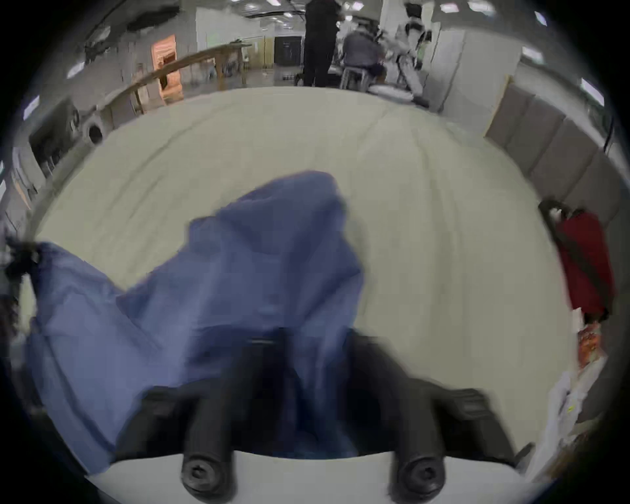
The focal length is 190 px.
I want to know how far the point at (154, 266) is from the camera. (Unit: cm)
12.0
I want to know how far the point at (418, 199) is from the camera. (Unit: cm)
17.1
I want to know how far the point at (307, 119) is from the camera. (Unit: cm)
25.9
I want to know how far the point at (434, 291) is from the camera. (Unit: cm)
12.0
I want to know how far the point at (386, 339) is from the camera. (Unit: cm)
10.4
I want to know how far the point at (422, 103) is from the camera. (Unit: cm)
131.7
